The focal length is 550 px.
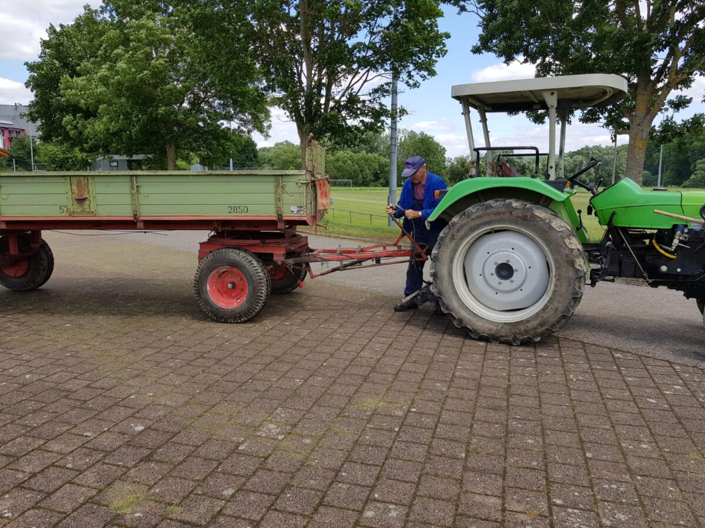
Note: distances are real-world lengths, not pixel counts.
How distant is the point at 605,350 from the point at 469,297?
1317mm

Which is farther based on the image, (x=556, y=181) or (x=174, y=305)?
(x=174, y=305)

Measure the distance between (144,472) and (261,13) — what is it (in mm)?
12450

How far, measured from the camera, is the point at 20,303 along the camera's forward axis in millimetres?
6969

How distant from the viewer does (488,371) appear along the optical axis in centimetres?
454

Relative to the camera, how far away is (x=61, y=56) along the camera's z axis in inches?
1230

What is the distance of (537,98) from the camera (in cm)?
555

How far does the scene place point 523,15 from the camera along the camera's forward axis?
11664 mm

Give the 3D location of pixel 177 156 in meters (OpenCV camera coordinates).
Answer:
(-9.20, -5.67, 29.12)

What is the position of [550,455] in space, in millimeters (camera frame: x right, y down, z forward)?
(1133, 1099, 3172)

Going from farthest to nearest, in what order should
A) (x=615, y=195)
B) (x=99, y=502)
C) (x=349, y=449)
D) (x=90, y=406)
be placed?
(x=615, y=195)
(x=90, y=406)
(x=349, y=449)
(x=99, y=502)

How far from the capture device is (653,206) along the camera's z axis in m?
5.12

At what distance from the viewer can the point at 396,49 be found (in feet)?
44.7

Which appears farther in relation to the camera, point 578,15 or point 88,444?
point 578,15

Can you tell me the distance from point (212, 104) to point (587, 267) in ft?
69.9

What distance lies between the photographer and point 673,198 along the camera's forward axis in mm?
5055

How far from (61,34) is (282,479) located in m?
35.9

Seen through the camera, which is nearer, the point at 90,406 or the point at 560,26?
the point at 90,406

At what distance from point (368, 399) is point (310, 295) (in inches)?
144

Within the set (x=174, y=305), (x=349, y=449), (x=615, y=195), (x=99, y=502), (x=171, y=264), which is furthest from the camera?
(x=171, y=264)

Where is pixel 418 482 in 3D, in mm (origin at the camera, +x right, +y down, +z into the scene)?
(346, 1147, 2900)

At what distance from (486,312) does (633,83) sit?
876 centimetres

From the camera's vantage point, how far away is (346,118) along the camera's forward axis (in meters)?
15.0
